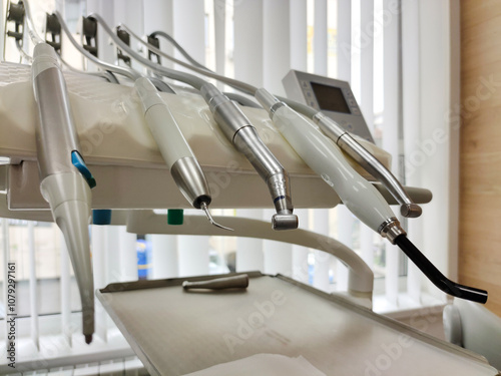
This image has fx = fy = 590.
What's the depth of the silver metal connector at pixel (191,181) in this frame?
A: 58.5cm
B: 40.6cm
B
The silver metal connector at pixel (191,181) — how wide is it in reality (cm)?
2.0cm
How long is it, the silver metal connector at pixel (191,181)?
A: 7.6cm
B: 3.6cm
B
